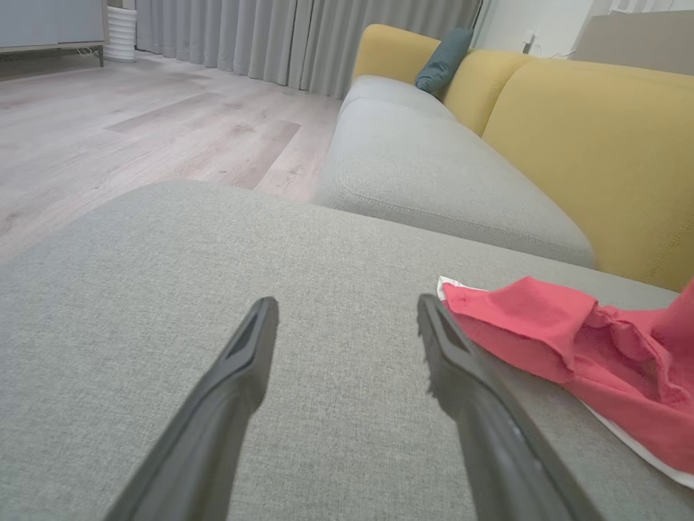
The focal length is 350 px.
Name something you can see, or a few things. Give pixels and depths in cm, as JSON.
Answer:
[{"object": "garment", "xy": [606, 362], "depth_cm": 25.6}]

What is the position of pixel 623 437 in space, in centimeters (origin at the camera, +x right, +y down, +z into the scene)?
(18.8, 12.0, 22.8)

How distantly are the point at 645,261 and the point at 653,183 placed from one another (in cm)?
14.9

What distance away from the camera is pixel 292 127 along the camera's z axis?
7.373 ft

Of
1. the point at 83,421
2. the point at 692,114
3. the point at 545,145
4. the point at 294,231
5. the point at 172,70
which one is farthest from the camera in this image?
the point at 172,70

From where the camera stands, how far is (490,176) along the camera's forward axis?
0.800 meters

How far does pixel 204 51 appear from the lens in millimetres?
3419

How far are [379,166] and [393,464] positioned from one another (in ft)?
1.977

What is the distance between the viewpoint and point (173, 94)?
228.8 centimetres

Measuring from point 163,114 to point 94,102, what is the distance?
0.342m

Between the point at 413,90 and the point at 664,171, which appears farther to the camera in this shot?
the point at 413,90

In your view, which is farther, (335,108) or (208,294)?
(335,108)

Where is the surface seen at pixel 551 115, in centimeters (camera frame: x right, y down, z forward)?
(61.1, -43.3, 105.7)

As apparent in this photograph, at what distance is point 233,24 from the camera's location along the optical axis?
10.833 ft

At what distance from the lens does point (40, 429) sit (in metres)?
0.169

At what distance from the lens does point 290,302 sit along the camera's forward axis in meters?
0.277

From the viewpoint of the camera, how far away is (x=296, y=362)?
0.231 meters

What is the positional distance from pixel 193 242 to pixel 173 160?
4.143ft
